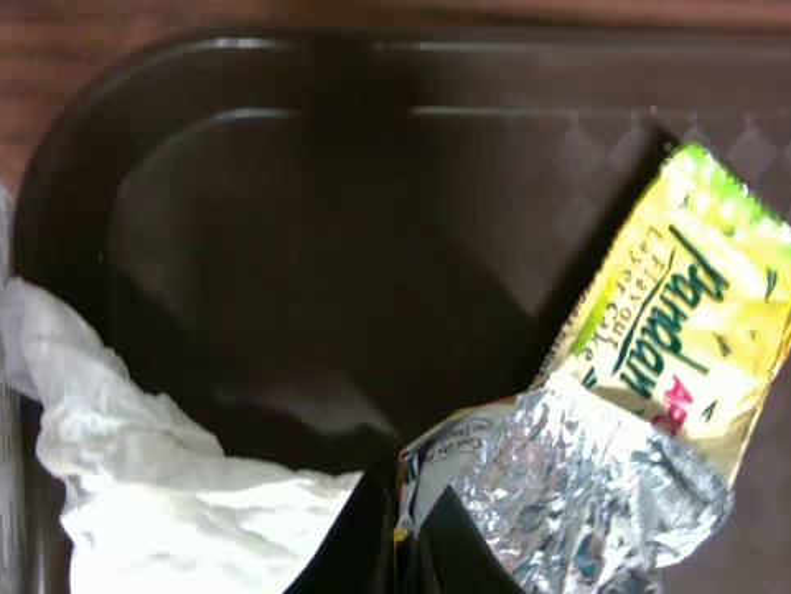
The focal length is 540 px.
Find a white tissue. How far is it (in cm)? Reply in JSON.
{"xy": [187, 518], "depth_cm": 11.4}
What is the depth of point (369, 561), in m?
0.061
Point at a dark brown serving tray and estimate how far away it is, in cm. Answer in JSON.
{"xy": [322, 207], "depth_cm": 13.5}
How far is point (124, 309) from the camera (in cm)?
12.8
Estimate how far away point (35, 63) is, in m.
0.127
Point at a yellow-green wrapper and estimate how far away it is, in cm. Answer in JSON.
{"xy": [678, 335], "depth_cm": 13.0}
